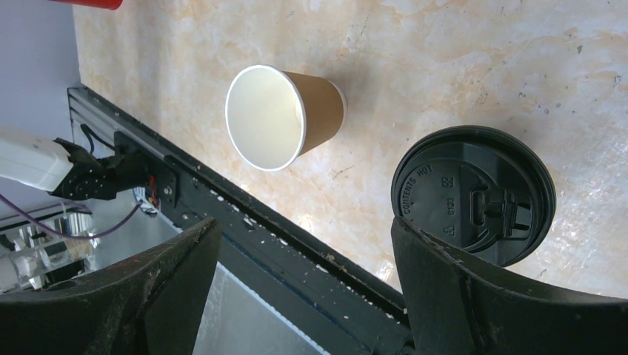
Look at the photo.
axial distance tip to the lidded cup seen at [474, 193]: 2.8 centimeters
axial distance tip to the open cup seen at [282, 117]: 18.3 centimeters
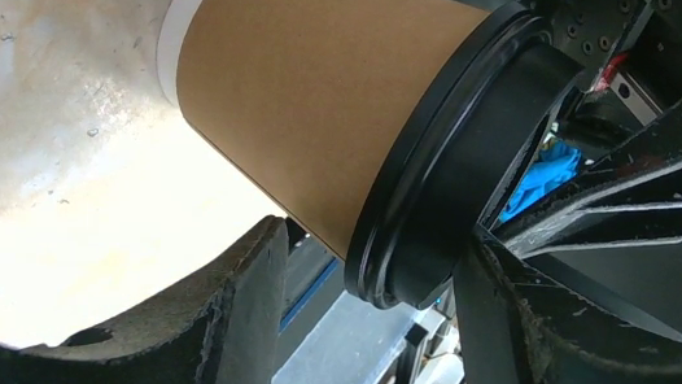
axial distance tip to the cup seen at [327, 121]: 0.8 centimeters
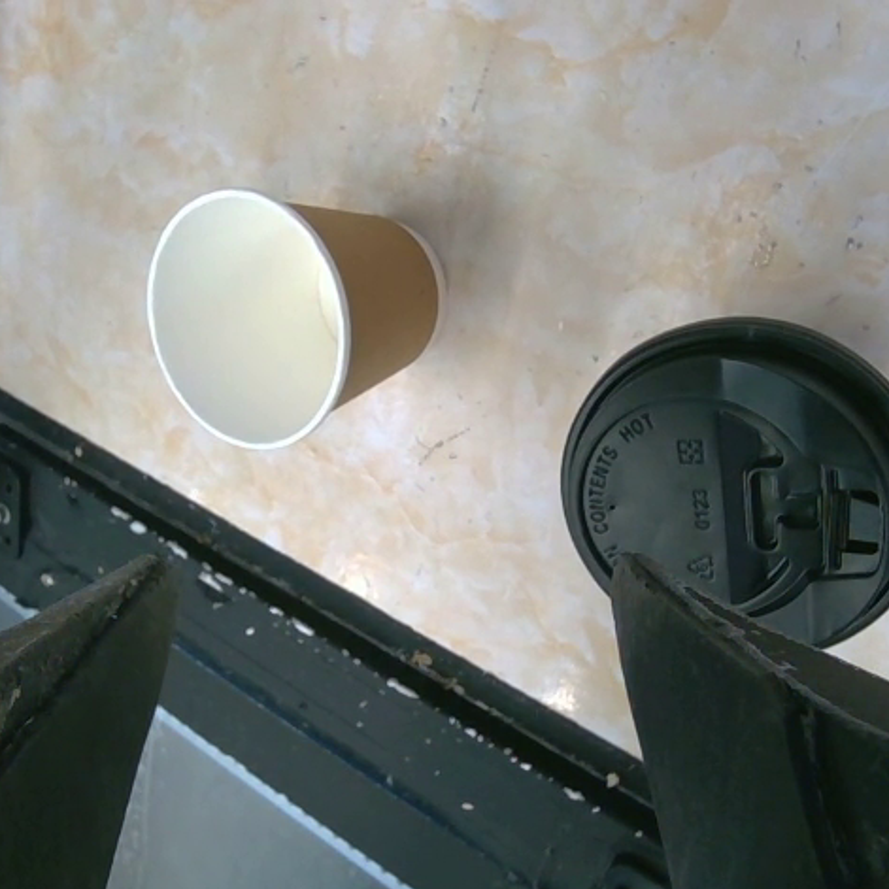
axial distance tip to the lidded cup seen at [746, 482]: 4.1 centimeters
